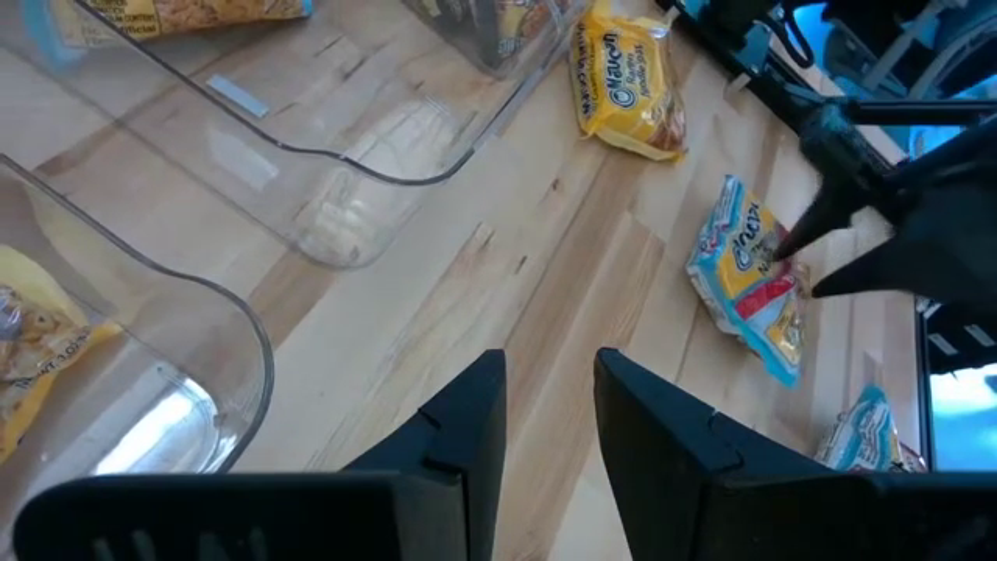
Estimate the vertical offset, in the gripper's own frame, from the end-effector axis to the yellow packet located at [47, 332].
You'd move 0.023 meters down.
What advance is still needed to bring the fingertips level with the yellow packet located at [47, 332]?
That'd be 0.069 meters.
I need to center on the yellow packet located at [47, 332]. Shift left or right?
Left.
